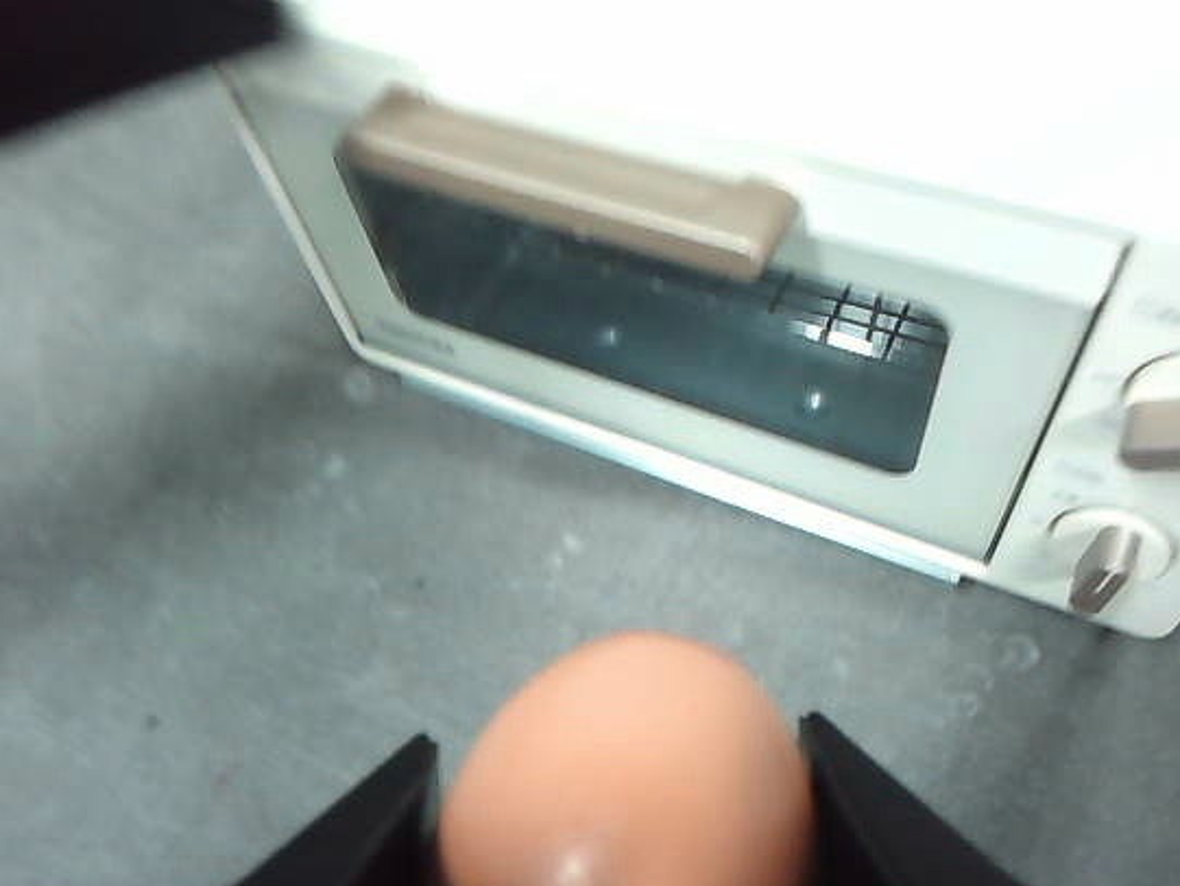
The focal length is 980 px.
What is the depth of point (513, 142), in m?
0.282
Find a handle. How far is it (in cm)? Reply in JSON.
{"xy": [720, 228], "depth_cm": 25.5}
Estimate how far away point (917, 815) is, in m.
0.096
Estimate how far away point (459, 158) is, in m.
0.281
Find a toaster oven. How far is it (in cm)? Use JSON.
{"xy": [930, 293], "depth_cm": 27.3}
